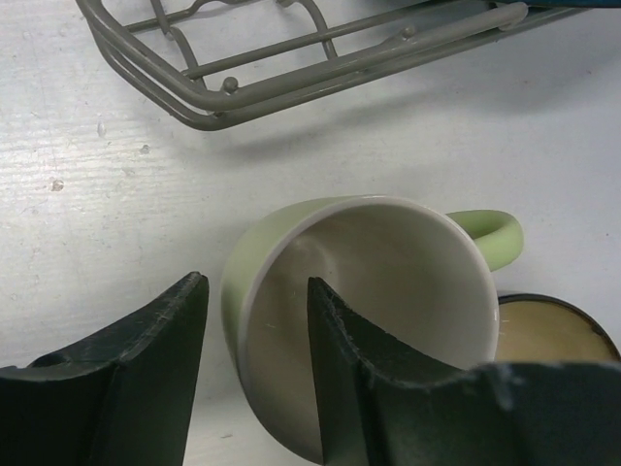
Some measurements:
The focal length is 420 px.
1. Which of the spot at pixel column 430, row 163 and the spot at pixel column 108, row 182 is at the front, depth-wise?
In this photo, of the spot at pixel column 430, row 163 and the spot at pixel column 108, row 182, the one closer to the camera is the spot at pixel column 108, row 182.
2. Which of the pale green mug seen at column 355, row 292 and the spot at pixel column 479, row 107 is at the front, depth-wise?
In this photo, of the pale green mug seen at column 355, row 292 and the spot at pixel column 479, row 107, the one closer to the camera is the pale green mug seen at column 355, row 292.
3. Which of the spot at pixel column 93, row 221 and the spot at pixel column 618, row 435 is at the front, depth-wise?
In this photo, of the spot at pixel column 93, row 221 and the spot at pixel column 618, row 435, the one closer to the camera is the spot at pixel column 618, row 435.
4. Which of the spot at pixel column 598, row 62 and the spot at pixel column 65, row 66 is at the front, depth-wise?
In this photo, of the spot at pixel column 598, row 62 and the spot at pixel column 65, row 66, the one closer to the camera is the spot at pixel column 65, row 66.
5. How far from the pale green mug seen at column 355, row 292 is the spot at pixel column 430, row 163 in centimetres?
The real-world distance between the spot at pixel column 430, row 163 and the pale green mug seen at column 355, row 292 is approximately 9.0 centimeters.
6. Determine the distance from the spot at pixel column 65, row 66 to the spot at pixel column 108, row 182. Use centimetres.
The estimated distance from the spot at pixel column 108, row 182 to the spot at pixel column 65, row 66 is 5.5 centimeters.
